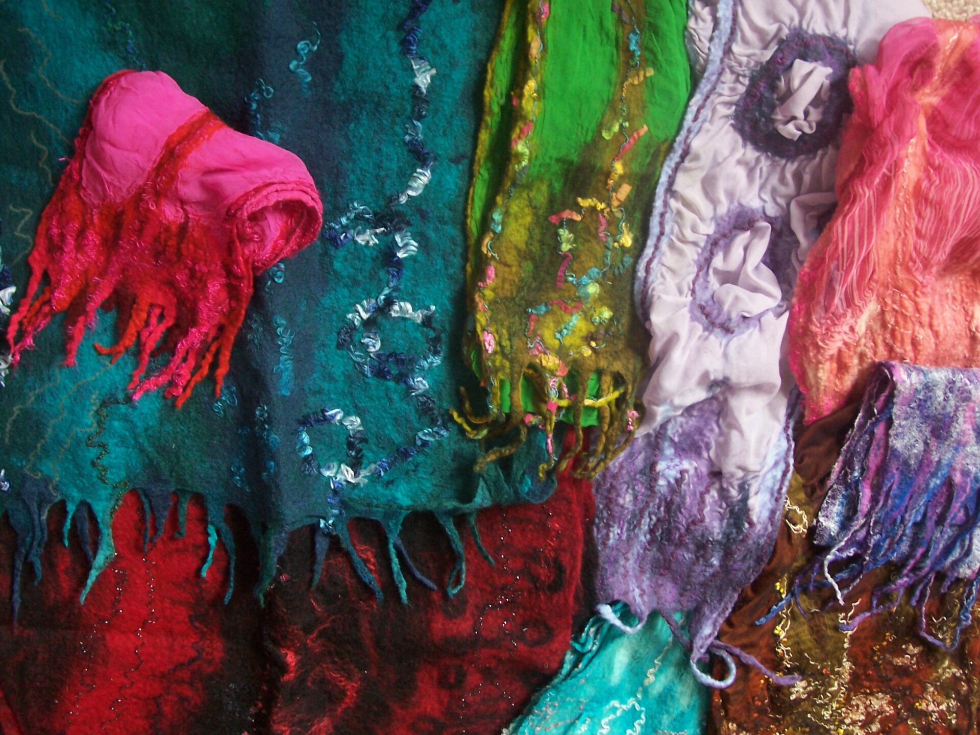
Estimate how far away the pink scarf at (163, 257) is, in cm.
131.5
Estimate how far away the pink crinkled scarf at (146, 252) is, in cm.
131.5
